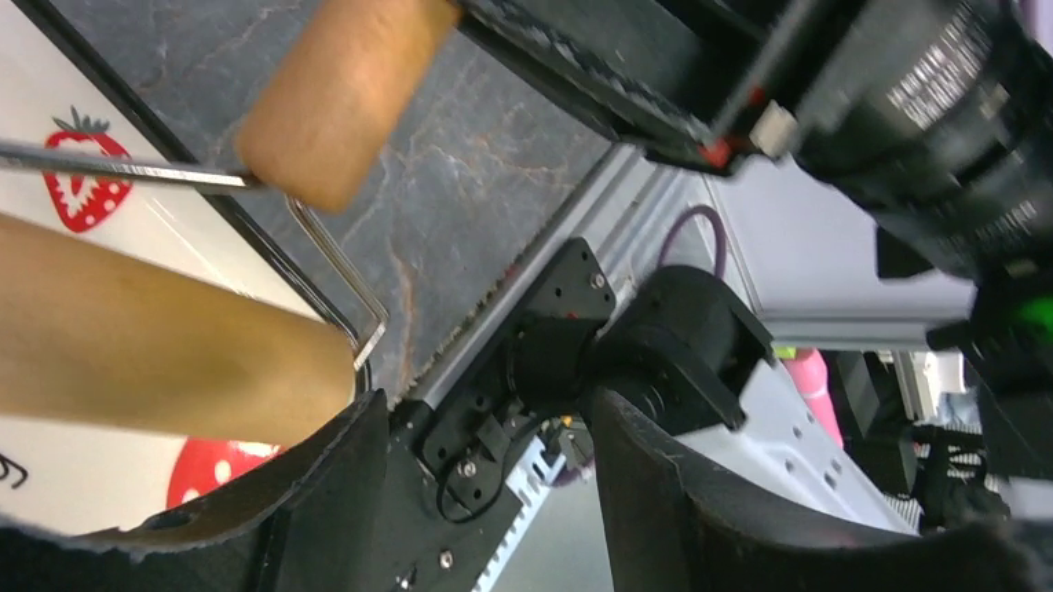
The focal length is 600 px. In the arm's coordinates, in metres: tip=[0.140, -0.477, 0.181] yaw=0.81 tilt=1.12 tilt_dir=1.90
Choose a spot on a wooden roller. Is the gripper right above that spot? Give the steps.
Wooden roller: at (62, 331)
Where the gripper would land: (239, 385)
Offset right in the image ~ -0.083 m
Offset up in the image ~ 0.018 m
Image right, in the arm's axes = (cos(yaw), sin(yaw)) = (cos(0.81), sin(0.81)) = (0.689, 0.724)
Image up, in the arm's axes = (-sin(yaw), cos(yaw)) = (-0.724, 0.689)
Move = offset right * image right + offset up * image up = -0.083 * (0.689, 0.724) + 0.018 * (-0.724, 0.689) = (-0.070, -0.048) m
Target = tip + move = (0.140, -0.477) + (-0.070, -0.048) = (0.070, -0.525) m
Length of the move = sqrt((-0.070)**2 + (-0.048)**2) = 0.085 m
Lined up (within 0.02 m)? 0.085 >= 0.02, so no
